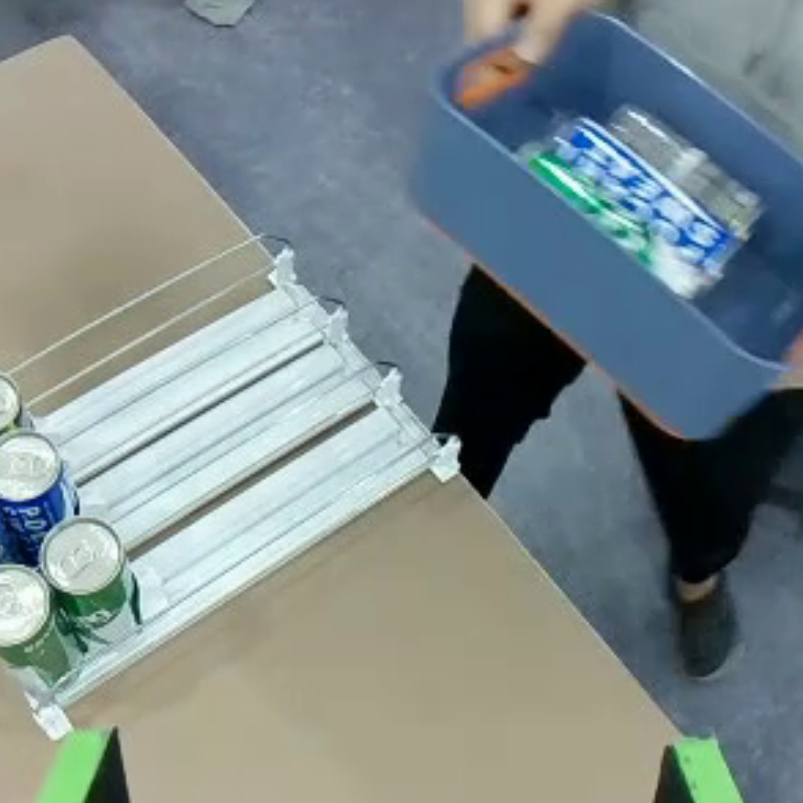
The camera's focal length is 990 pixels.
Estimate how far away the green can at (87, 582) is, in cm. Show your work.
True size ~ 4.7 cm
Opposite edges: (55, 596), (126, 567)
Apparent size = sqrt((126 - 55)**2 + (596 - 567)**2) = 77 px
Depth = focal length * true size / apparent size = 990 * 4.7 / 77 = 60.4 cm
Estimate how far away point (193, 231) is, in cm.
87.3
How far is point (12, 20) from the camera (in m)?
2.21
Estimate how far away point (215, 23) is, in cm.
221.3
